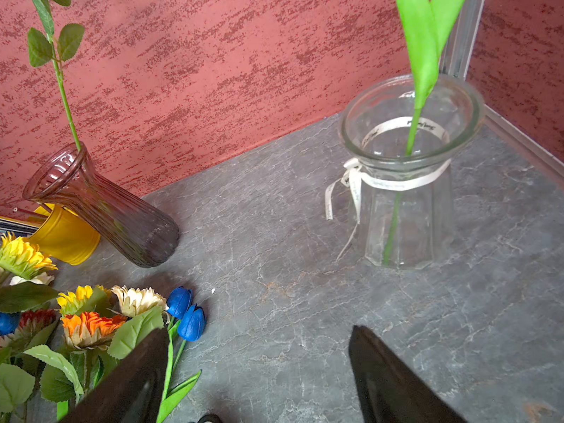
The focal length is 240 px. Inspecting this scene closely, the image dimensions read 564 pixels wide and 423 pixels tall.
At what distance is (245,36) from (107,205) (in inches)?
13.21

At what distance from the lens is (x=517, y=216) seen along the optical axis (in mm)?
301

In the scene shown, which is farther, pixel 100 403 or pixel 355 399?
pixel 355 399

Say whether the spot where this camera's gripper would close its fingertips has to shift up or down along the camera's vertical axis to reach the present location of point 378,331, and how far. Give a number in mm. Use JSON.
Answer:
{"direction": "down", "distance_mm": 74}

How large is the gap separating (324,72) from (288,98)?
3.12 inches

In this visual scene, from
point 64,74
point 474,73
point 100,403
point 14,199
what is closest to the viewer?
point 100,403

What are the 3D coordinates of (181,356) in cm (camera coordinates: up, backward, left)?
(-19.0, -32.4, 14.3)

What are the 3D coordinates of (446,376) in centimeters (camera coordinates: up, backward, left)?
(-14.4, -24.5, -15.2)

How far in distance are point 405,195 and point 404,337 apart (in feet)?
0.50

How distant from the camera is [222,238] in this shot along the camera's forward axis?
0.41 meters

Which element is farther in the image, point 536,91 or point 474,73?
point 474,73

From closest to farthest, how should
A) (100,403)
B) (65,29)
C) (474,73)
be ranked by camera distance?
(100,403) → (65,29) → (474,73)

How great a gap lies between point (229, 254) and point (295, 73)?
1.096ft

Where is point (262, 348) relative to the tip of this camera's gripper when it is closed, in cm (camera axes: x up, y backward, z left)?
(-11.1, -20.5, 1.6)

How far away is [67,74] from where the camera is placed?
36.5 cm

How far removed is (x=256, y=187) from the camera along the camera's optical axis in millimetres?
456

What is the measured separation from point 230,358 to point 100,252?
406 mm

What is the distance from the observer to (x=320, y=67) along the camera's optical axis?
448mm

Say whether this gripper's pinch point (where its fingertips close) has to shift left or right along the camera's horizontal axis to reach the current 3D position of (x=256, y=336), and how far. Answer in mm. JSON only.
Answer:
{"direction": "left", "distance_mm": 25}

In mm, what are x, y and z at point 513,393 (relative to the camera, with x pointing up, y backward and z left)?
(-144, -229, -194)

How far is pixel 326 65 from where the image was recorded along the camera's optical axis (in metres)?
0.45

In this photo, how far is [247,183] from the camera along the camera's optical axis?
1.539 feet

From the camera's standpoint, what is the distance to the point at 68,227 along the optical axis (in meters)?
0.46

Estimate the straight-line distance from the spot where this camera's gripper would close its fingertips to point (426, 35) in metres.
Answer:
0.22

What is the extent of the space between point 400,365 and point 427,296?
0.24m

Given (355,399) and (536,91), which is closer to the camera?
(355,399)

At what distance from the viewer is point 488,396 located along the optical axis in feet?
0.76
